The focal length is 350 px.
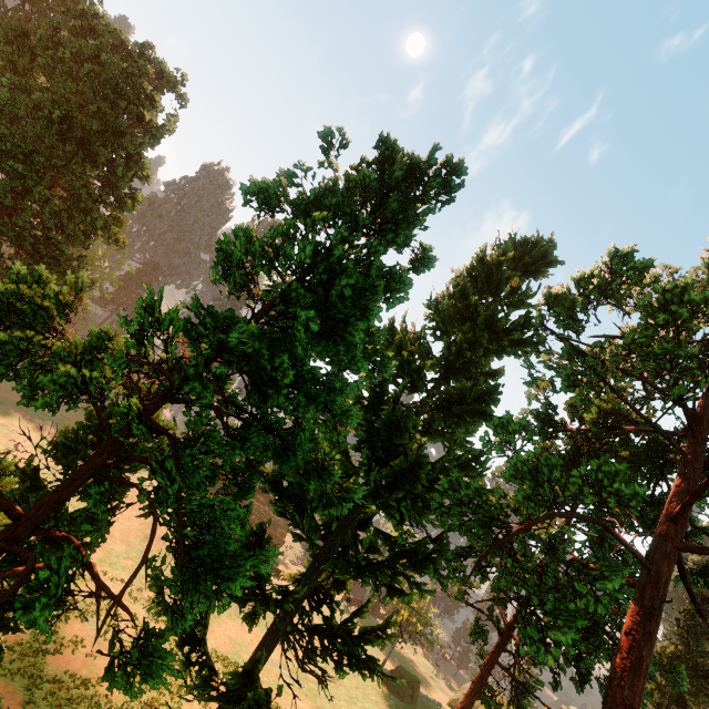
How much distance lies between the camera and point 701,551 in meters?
11.4

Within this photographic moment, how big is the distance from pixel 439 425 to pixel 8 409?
166 ft

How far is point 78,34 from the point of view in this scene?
2983 centimetres

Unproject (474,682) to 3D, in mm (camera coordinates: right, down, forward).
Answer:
(6543, 17880, 19297)

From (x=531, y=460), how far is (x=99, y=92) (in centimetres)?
3796

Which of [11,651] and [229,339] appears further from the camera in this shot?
[11,651]

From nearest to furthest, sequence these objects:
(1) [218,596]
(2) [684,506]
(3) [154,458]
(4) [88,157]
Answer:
(1) [218,596], (3) [154,458], (2) [684,506], (4) [88,157]

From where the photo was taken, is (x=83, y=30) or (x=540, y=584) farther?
(x=83, y=30)

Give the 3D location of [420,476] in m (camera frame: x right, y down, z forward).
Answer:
(2.31, 4.29, 12.42)

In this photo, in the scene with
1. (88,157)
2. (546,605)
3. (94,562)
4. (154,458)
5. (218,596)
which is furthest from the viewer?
(94,562)

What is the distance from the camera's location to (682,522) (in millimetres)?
11914

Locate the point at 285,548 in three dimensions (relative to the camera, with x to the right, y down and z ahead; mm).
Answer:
(-13989, 39282, 71625)

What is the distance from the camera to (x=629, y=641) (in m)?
10.6

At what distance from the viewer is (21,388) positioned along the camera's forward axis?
8.30 m

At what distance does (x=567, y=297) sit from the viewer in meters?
13.3

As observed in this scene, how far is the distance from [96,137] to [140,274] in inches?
2010

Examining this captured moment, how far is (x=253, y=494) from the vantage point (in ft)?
33.3

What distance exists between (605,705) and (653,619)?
277cm

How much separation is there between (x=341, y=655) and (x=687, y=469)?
1461 centimetres

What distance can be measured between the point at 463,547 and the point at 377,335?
1013cm

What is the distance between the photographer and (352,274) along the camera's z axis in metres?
8.20

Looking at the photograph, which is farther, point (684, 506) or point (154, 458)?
point (684, 506)

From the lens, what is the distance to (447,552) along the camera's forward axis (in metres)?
12.2
